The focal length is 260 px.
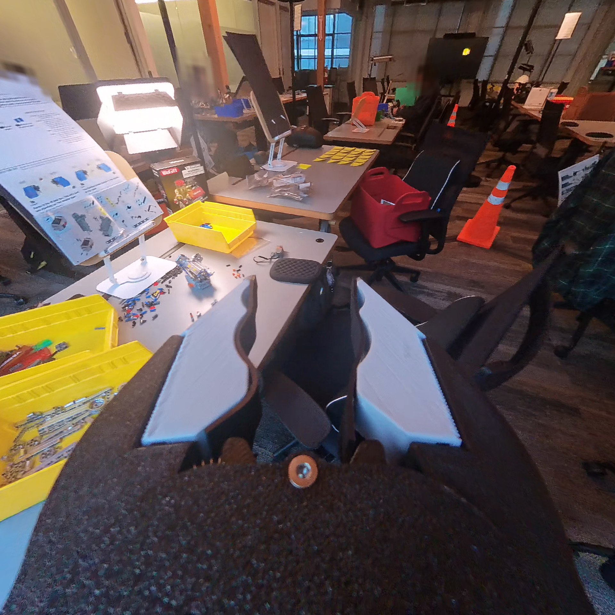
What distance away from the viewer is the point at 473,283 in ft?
6.668

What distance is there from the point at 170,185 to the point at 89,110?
57.65 inches

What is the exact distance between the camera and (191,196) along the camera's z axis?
115.1 centimetres

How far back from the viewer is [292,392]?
676 mm

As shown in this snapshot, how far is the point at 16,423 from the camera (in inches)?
20.84

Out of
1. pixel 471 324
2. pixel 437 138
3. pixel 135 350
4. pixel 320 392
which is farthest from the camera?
pixel 437 138

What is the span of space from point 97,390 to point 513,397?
1753 mm

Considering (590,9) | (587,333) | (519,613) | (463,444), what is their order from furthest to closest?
(590,9)
(587,333)
(463,444)
(519,613)

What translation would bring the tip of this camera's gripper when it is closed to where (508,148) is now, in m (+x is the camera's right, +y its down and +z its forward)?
(2.905, -2.276, 3.571)

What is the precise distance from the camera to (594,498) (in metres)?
1.030

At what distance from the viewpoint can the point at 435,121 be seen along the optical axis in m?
1.523

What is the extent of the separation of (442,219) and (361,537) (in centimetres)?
170.1

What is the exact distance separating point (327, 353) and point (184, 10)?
6.478m

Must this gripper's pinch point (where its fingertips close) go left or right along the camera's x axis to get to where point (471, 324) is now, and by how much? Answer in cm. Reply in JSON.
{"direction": "right", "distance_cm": 33.5}

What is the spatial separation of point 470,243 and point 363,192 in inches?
62.62

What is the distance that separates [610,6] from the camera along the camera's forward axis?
4247 millimetres

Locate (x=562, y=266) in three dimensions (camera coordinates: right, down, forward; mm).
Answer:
(1373, -223, 1389)

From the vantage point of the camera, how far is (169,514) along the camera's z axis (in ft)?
0.150

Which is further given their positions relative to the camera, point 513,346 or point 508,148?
point 508,148

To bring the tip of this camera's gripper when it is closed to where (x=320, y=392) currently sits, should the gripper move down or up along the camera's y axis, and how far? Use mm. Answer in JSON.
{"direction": "down", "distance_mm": 282}

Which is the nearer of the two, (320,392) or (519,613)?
(519,613)

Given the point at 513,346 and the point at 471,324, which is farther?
the point at 513,346

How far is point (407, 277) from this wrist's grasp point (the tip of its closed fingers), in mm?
2114

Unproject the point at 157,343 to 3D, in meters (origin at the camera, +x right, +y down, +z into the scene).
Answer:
(-0.407, 0.097, 0.698)

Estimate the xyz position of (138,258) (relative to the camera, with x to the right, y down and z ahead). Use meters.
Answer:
(-0.655, -0.191, 1.002)

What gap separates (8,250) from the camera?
2.404 metres

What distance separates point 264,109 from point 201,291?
43.35 inches
